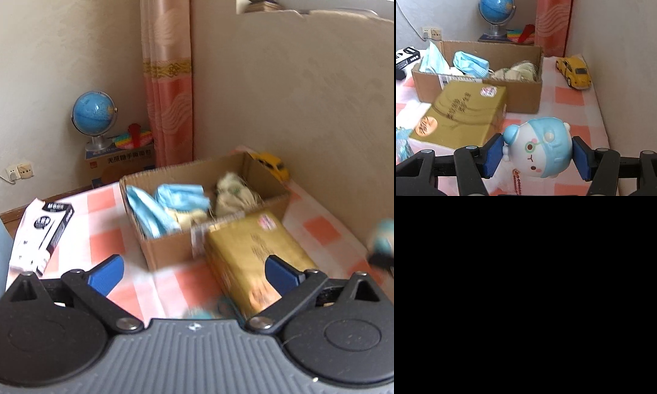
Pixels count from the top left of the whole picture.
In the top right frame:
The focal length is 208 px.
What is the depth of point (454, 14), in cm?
124.7
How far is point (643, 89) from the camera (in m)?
0.226
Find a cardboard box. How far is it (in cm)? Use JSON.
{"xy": [523, 95], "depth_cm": 32.4}
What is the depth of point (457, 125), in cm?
22.7
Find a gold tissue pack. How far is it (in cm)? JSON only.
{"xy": [461, 117], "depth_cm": 23.7}
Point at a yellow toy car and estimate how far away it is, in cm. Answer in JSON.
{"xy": [574, 73], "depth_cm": 42.0}
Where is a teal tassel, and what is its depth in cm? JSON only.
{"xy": [403, 145], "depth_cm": 24.1}
